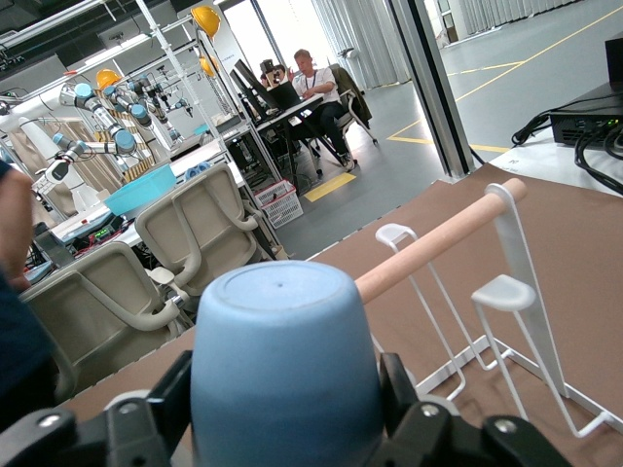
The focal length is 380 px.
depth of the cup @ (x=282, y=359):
10.5 cm.
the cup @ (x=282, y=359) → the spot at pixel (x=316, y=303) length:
1.9 cm.
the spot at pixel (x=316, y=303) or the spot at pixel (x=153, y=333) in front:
The spot at pixel (x=316, y=303).
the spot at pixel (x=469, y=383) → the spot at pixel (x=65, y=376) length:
112.2 cm.
